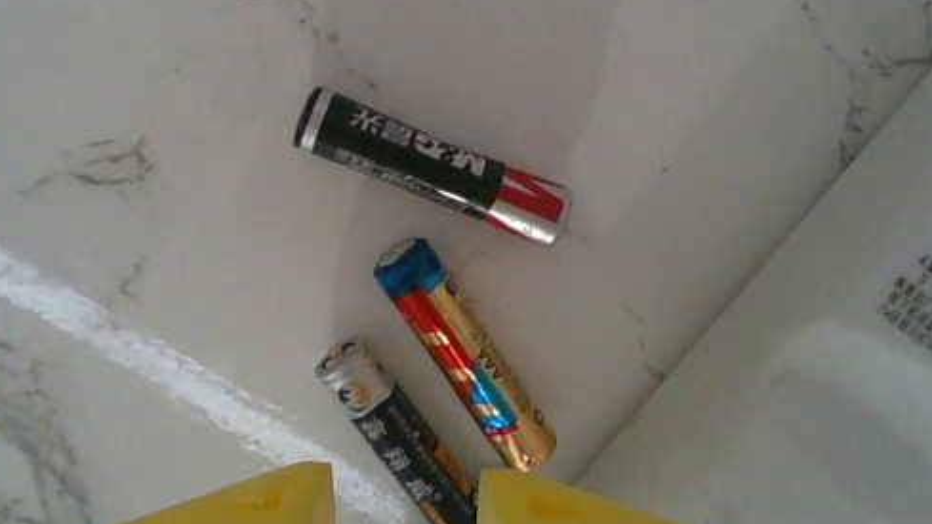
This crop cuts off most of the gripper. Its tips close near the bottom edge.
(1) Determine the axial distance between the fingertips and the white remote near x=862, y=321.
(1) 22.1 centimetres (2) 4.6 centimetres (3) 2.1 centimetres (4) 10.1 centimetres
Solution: (3) 2.1 centimetres
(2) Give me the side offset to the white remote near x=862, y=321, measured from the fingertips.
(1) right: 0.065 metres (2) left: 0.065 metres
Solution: (1) right: 0.065 metres
